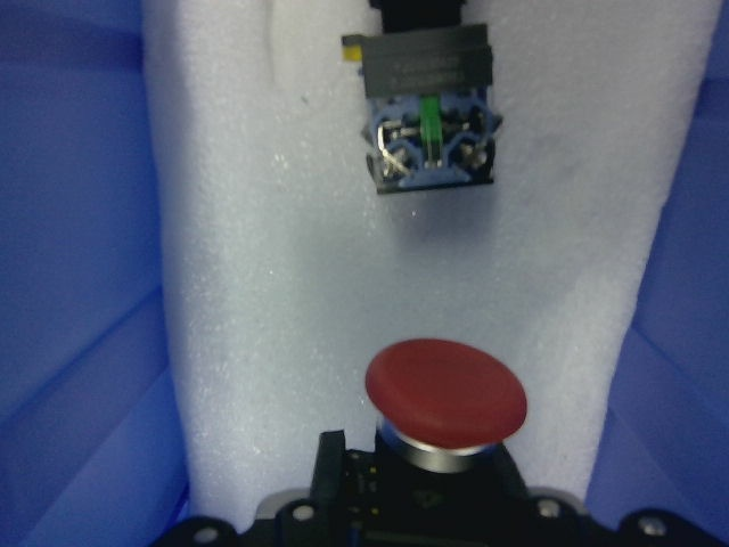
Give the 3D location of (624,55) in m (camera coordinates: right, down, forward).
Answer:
(0.099, -0.085, 0.203)

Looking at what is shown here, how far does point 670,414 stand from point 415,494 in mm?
131

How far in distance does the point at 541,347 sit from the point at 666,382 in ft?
0.17

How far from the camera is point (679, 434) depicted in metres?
0.20

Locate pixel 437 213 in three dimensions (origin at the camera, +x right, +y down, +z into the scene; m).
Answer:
(0.029, -0.026, 0.221)

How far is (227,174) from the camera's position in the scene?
0.22m

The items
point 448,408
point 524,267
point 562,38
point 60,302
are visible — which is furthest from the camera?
point 524,267

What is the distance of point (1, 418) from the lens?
12.8cm

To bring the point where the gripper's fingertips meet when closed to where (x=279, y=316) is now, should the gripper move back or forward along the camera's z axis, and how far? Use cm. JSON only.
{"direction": "forward", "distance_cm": 7.5}

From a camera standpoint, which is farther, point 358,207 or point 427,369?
point 358,207

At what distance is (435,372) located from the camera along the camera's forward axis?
14.6 cm

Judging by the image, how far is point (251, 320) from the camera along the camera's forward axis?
0.776ft

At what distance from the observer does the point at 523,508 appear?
0.382 ft

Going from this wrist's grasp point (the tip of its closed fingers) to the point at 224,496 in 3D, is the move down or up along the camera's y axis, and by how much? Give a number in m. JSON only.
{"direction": "down", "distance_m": 0.053}

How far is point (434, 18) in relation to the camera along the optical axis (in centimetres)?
18.6

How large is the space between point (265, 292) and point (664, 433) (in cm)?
17.0

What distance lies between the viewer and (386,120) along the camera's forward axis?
192mm

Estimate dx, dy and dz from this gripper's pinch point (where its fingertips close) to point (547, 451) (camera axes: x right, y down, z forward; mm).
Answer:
(73, 27, 92)

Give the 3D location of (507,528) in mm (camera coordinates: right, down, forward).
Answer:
(30, 54, 112)

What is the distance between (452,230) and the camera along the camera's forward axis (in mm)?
222

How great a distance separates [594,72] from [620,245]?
71 mm

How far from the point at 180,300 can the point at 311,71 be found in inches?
4.43

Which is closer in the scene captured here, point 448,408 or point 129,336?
point 448,408

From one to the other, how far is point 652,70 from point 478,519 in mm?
182

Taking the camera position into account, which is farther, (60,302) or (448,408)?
(60,302)

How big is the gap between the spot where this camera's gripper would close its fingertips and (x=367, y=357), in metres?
0.08

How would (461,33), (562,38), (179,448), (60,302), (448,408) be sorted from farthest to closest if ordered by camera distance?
(179,448) > (562,38) > (461,33) > (60,302) > (448,408)
